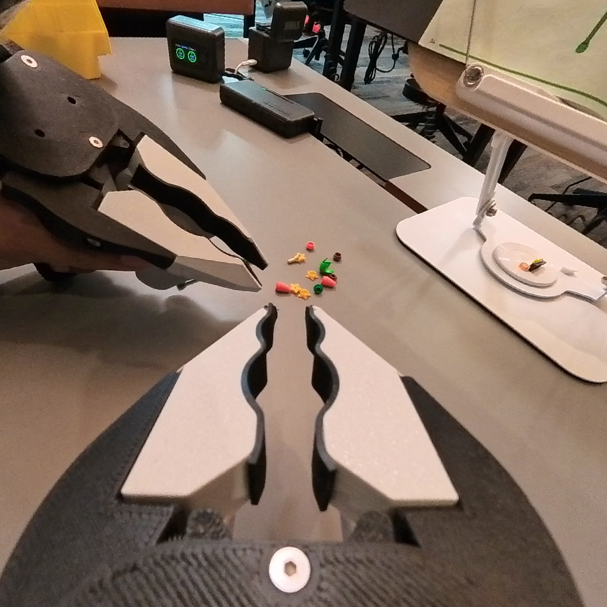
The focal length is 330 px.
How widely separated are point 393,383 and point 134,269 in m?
0.170

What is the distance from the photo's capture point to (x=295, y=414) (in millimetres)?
202

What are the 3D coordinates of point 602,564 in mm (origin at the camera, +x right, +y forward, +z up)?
(163, 174, -145)

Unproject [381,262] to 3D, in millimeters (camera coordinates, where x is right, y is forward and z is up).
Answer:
(71, 322, 35)

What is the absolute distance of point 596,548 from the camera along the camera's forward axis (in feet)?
0.590

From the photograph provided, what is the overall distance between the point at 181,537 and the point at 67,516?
0.81 inches

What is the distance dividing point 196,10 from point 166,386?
0.834 m

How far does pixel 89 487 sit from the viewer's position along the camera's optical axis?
0.196ft

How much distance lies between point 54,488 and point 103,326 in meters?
0.184

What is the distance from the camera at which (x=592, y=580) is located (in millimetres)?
168

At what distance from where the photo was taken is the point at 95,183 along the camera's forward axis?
16.5 cm

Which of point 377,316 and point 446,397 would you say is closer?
point 446,397

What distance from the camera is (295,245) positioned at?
0.317 meters

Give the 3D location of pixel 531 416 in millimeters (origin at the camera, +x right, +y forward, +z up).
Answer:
(160, 234, -81)

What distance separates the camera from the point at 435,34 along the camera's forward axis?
26.0 centimetres

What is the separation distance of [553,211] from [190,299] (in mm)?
2358

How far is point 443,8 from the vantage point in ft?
0.843

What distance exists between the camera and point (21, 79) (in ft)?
0.509

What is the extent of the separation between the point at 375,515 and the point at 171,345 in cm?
19.3
